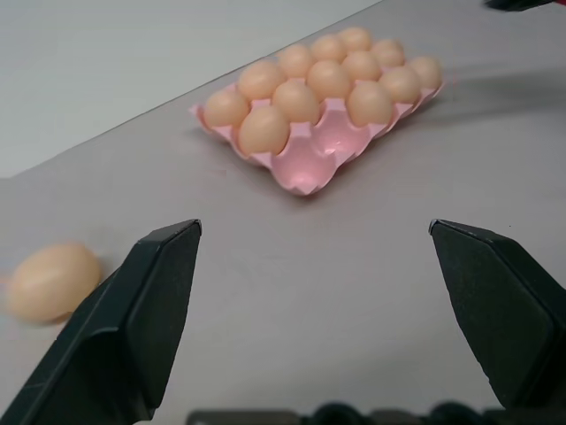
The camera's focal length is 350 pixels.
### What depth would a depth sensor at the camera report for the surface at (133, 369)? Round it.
approximately 0.06 metres

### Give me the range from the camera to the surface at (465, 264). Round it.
approximately 0.09 metres

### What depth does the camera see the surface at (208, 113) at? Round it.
approximately 0.28 metres

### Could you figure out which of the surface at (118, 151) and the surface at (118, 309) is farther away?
the surface at (118, 151)

